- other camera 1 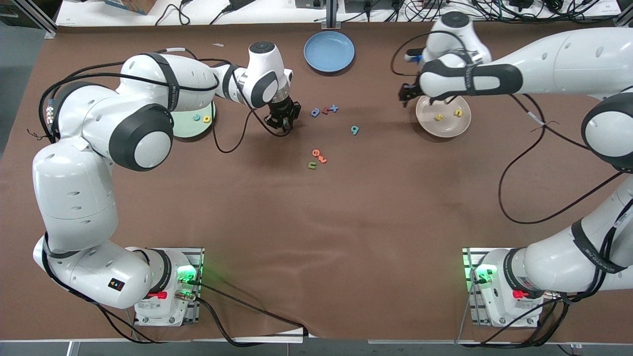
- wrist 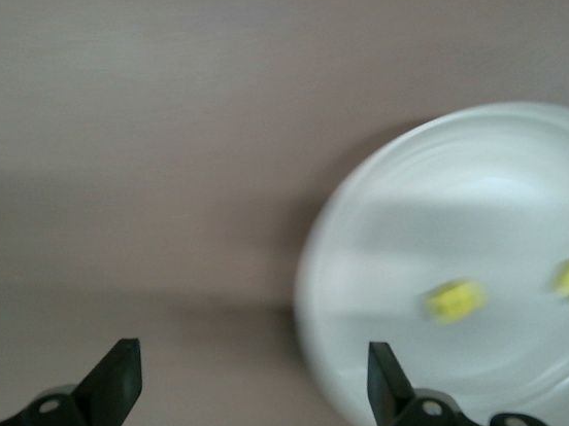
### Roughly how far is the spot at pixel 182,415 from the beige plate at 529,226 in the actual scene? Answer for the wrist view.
24.0 cm.

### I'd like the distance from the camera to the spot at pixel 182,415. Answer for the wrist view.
25.7 cm.

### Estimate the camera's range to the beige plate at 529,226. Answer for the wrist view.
22.4 cm.

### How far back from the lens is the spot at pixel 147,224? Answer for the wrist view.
23.3 cm.

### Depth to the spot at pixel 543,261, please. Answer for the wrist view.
22.8 cm.

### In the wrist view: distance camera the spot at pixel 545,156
21.0 cm.

